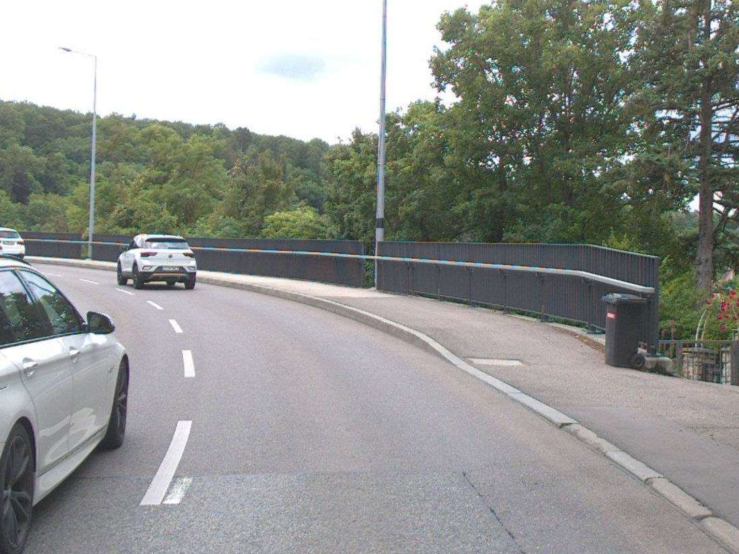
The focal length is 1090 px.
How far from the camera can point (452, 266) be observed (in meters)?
24.4

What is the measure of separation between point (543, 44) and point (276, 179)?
65.8 ft

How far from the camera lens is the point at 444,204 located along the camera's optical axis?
33.1 meters

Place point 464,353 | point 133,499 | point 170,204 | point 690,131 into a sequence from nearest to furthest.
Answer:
1. point 133,499
2. point 464,353
3. point 690,131
4. point 170,204

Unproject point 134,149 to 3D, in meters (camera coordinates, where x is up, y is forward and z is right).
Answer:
(7.74, 69.64, -14.90)

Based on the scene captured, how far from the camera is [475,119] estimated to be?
31.5m

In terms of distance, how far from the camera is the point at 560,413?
9.69 m

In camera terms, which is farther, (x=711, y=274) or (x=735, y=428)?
(x=711, y=274)

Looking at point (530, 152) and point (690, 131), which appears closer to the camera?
point (690, 131)

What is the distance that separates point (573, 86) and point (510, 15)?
9.11 ft

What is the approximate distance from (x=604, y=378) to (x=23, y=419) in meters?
8.53

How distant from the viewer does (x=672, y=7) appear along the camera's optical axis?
82.1 ft

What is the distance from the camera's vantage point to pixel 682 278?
2652 centimetres

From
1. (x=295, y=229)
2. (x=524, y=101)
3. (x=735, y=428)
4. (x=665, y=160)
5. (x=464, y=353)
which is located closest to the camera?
(x=735, y=428)

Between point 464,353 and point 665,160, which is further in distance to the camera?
point 665,160

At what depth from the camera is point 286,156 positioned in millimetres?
49059

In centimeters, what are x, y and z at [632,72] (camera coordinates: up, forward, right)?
(494, 2716, 667)

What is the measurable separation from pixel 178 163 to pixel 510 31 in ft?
112

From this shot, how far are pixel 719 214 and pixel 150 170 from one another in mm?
45939

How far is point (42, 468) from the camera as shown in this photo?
5.91 metres

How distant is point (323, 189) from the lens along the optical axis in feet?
131

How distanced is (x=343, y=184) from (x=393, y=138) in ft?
23.3

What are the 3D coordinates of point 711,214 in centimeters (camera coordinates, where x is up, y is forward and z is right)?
(144, 2560, 820)
